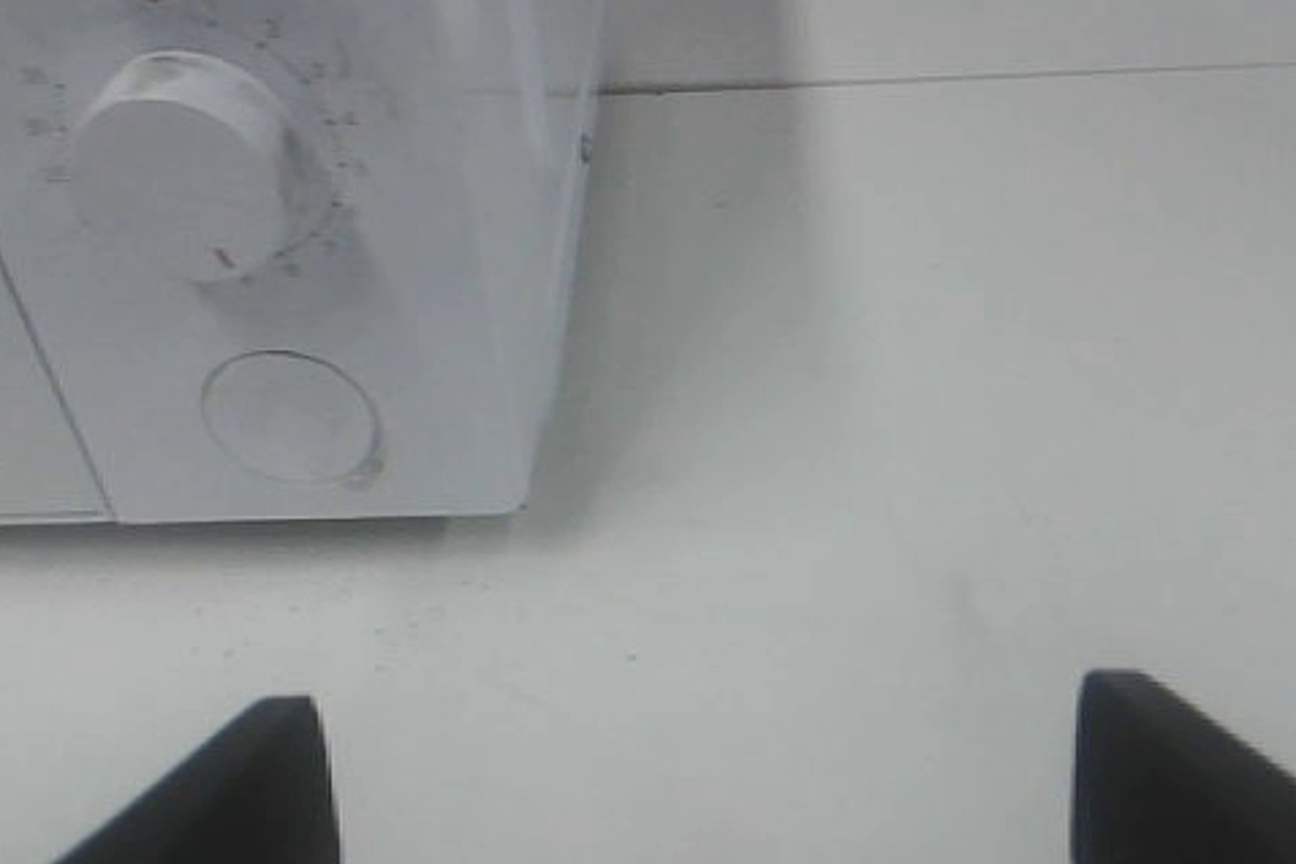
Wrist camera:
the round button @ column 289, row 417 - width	3 centimetres
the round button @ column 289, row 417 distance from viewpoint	28 centimetres
